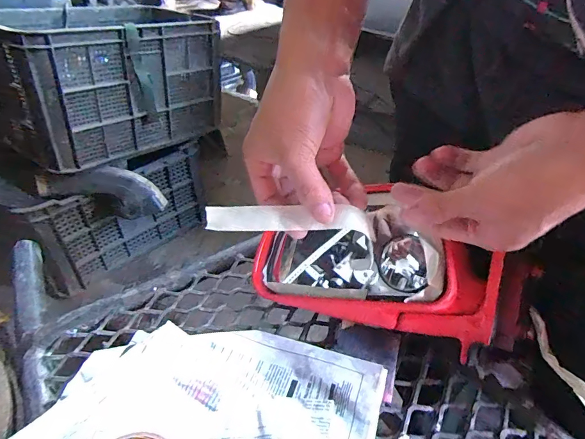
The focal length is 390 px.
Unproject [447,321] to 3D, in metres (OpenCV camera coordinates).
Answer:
(0.133, 0.088, 0.338)

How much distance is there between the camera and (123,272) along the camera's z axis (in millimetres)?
1219

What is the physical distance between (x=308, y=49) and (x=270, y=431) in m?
0.291

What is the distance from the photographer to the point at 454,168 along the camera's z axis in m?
0.280

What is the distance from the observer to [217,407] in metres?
0.340

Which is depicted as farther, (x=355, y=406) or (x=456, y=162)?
(x=355, y=406)

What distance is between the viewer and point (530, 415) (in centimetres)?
33.5

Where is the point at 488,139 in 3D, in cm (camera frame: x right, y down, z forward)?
(16.1, -6.6, 32.3)

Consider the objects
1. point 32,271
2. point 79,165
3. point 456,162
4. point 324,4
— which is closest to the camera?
point 324,4

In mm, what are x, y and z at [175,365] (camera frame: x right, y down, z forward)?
(-111, 137, 369)

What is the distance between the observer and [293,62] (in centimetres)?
25.0

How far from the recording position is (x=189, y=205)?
4.311 ft

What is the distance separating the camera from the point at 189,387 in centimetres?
35.5

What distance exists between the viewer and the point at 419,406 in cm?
34.4

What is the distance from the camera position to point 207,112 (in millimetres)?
1189

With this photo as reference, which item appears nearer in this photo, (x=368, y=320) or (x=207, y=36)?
(x=368, y=320)

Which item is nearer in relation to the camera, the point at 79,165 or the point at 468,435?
the point at 468,435

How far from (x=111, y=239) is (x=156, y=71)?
49.3cm

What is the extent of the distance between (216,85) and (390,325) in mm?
1013

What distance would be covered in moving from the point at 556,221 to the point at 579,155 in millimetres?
44

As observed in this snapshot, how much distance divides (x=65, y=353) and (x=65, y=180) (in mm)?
694

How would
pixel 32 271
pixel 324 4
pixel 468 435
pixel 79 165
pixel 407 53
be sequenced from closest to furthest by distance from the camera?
pixel 324 4 < pixel 468 435 < pixel 407 53 < pixel 32 271 < pixel 79 165
